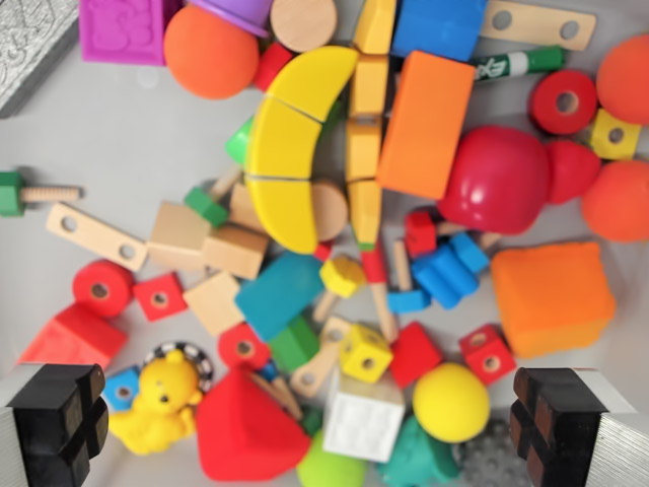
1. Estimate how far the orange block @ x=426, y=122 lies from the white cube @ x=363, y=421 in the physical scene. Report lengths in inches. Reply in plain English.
Estimated: 9.2 inches.
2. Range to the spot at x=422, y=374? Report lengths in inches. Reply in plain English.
That's 16.4 inches.
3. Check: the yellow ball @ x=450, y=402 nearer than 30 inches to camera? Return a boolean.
true
